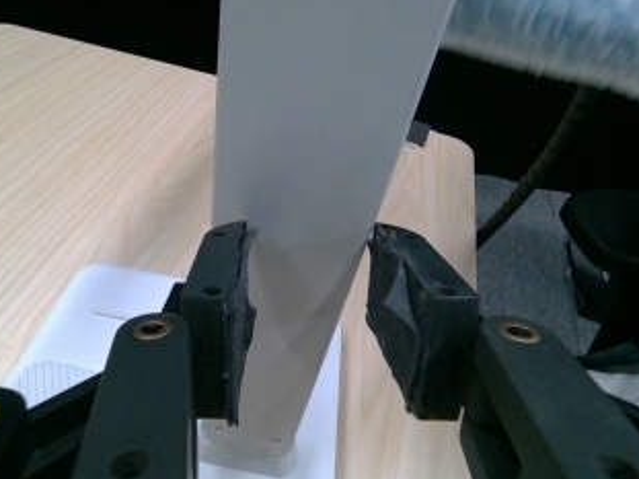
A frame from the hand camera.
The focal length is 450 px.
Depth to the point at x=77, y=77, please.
0.457 metres.
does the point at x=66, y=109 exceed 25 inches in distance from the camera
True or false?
False.
